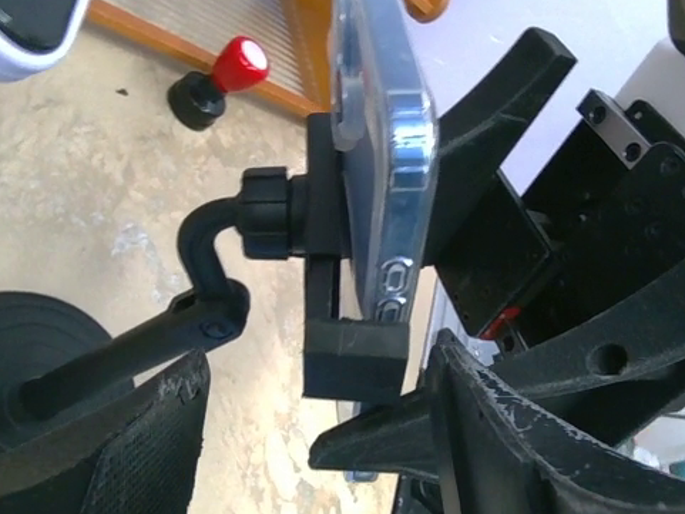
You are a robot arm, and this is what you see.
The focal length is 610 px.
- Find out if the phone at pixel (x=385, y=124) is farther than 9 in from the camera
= nope
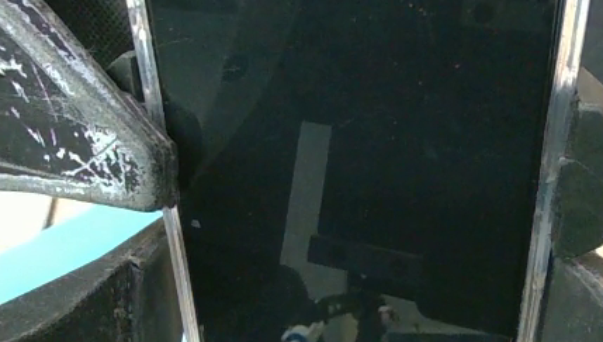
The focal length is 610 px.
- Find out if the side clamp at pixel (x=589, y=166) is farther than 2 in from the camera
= yep
